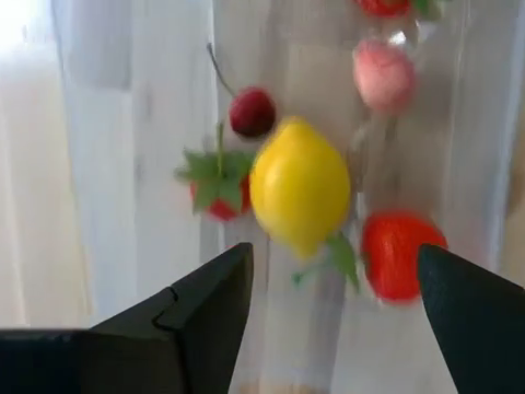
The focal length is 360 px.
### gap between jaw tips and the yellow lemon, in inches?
~1.8 in.

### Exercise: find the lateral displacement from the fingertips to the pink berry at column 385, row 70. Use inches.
Right 0.8 in.

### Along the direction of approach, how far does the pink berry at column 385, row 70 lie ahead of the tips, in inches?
~2.2 in.

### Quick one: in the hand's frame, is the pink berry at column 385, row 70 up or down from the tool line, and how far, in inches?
Up 2.2 in.

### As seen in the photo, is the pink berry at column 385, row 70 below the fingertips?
No.

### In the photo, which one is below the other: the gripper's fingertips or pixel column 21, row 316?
Pixel column 21, row 316.

